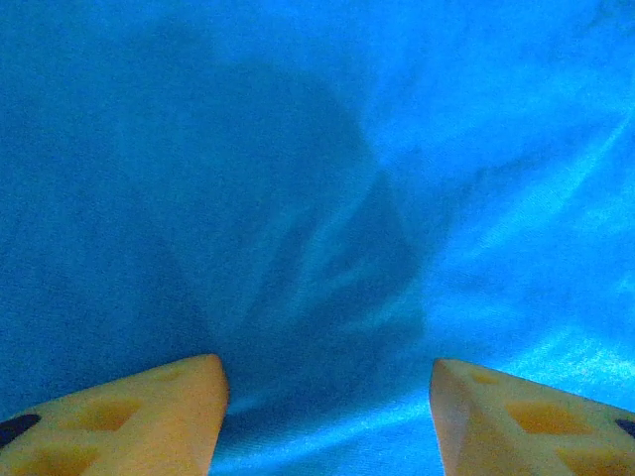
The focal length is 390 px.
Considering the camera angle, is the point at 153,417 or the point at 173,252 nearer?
the point at 153,417

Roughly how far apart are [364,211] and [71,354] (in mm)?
73

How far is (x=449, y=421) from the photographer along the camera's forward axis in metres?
0.081

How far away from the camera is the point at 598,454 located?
56mm

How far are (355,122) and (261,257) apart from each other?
0.041 m

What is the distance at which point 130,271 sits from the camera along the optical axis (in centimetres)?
8.2

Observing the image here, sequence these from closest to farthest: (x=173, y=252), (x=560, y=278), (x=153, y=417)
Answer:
1. (x=153, y=417)
2. (x=173, y=252)
3. (x=560, y=278)

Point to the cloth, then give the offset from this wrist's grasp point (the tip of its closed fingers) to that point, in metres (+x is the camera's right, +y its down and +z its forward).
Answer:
(317, 149), offset (-0.001, -0.056, 0.000)

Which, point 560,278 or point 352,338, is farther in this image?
point 560,278

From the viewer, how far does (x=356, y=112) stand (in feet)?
0.314

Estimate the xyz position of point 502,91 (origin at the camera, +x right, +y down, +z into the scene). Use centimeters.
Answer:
(5.4, -4.2, 11.1)

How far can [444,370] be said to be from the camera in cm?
8.4

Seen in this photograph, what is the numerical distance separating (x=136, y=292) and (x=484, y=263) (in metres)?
0.092

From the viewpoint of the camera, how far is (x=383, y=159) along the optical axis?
99 millimetres

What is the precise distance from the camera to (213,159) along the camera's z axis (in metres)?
0.086

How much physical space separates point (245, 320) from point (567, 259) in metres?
0.103

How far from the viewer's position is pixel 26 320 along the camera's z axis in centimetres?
7.6

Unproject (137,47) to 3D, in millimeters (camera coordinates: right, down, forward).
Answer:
(-37, -40, 79)
